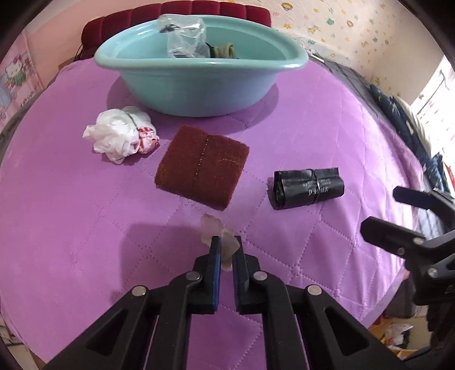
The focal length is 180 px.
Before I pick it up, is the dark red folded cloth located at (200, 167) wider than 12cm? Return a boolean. False
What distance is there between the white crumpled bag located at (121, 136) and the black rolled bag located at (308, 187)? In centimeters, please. 17.4cm
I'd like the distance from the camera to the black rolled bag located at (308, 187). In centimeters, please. 14.6cm
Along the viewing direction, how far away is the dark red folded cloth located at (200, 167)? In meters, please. 0.143m
